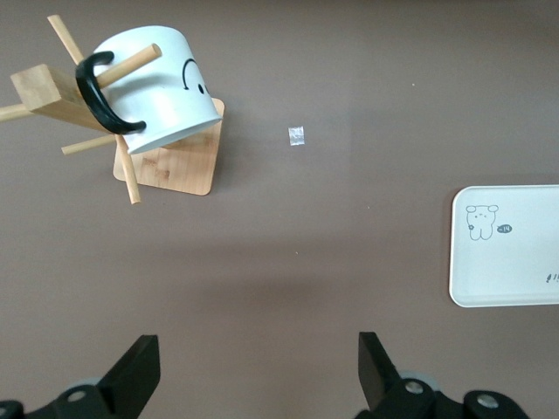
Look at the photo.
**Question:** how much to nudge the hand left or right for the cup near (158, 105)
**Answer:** 9 cm to the left

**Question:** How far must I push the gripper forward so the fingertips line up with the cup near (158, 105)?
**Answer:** roughly 13 cm

